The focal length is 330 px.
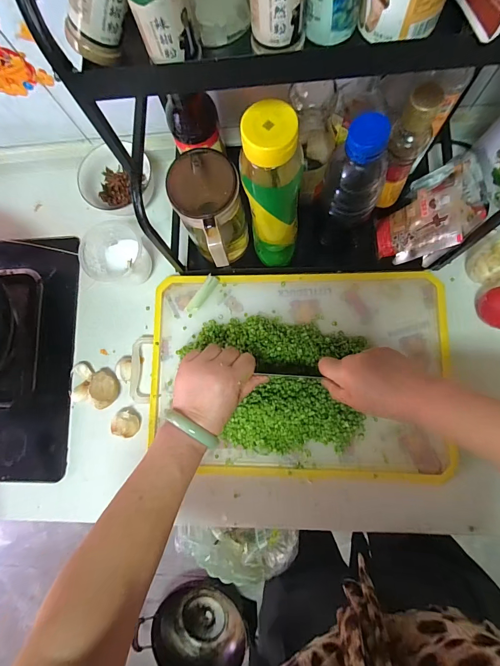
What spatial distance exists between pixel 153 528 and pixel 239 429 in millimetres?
174

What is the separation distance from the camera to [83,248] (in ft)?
1.610

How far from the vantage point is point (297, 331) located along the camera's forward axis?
1.577 ft

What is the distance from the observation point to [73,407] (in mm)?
529

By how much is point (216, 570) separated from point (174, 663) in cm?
100.8

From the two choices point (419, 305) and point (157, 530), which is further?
point (419, 305)

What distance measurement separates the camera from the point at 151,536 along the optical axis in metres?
0.310

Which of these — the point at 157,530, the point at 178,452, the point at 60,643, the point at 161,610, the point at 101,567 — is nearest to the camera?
the point at 60,643

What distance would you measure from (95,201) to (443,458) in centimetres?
64.8

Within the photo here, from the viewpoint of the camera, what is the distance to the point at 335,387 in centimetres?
39.9

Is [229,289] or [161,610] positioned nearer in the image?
[229,289]

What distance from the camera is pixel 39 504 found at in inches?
20.33

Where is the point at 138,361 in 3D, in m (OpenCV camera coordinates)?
(-0.175, 0.045, 0.519)

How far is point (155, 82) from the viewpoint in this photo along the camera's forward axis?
360 millimetres

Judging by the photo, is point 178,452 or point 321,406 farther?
point 321,406

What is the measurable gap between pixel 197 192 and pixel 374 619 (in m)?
0.466

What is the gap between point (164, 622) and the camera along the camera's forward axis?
46.05 inches

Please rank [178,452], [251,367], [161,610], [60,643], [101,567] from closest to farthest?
[60,643], [101,567], [178,452], [251,367], [161,610]

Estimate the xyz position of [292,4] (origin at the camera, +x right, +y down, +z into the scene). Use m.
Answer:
(0.026, -0.203, 0.203)

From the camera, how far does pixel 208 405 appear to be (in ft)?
1.262

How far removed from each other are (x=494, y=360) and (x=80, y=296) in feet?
2.155

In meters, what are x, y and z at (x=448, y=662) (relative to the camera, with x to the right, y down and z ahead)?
(0.134, 0.223, 0.223)

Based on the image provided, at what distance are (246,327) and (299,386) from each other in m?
0.116
